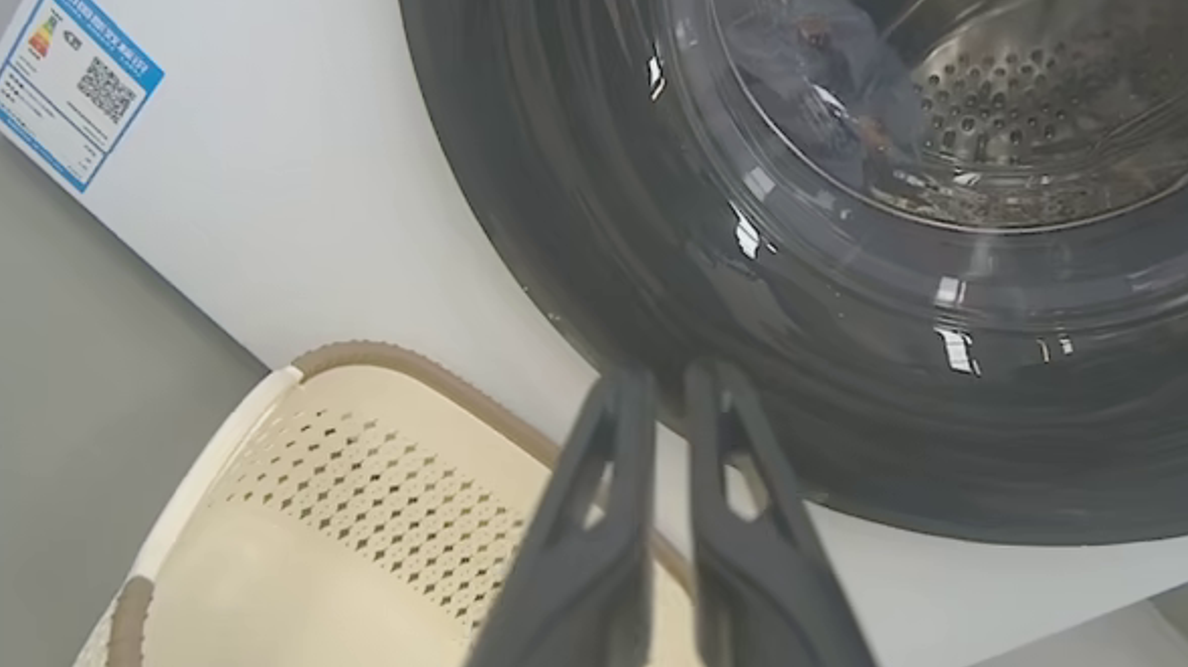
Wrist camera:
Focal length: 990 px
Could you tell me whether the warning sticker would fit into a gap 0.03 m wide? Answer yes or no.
no
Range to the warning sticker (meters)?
~0.479 m
